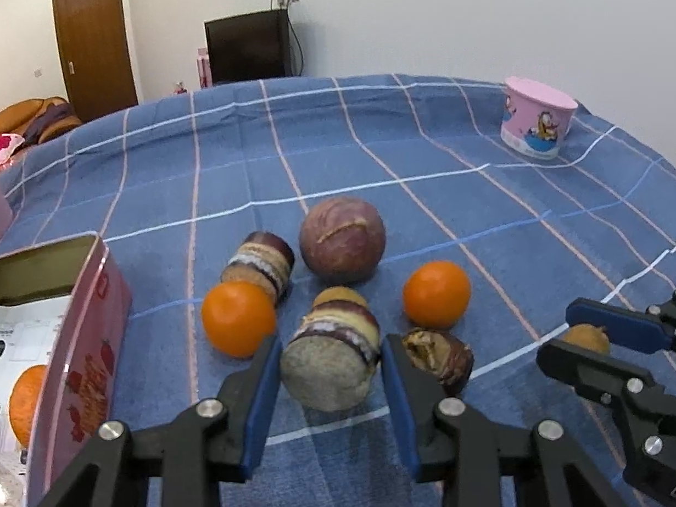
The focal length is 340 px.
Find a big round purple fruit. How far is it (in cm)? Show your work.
Location: (341, 239)
Edges: (299, 240), (385, 240)
Span in the image = 385 − 299 = 86 px
Actual span ≈ 4.6 cm
Depth = focal length × actual span / span in the image = 340 × 4.6 / 86 = 18.2 cm
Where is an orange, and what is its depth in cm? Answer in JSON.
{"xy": [436, 294], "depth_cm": 15.7}
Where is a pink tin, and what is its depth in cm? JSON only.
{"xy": [537, 116], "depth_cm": 32.1}
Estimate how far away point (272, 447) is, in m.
0.123
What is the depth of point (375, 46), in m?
1.185
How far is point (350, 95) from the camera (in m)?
0.378
